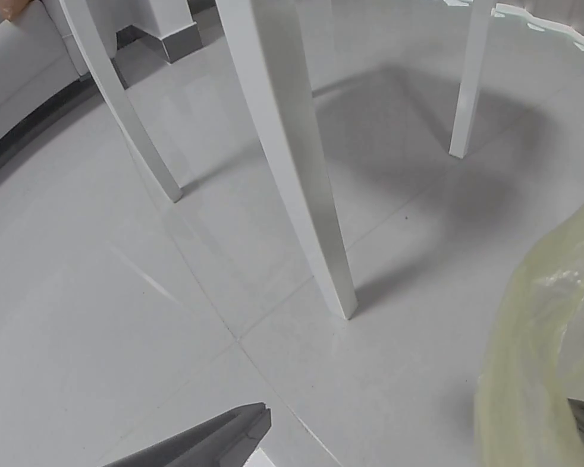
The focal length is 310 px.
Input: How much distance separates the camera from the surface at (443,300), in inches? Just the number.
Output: 12.8
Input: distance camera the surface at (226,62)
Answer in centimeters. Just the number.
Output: 92.5
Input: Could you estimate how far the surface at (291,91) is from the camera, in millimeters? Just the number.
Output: 148
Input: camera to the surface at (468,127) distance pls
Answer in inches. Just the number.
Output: 16.1
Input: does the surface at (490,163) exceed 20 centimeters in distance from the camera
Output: Yep.
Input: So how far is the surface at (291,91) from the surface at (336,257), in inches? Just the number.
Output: 5.8
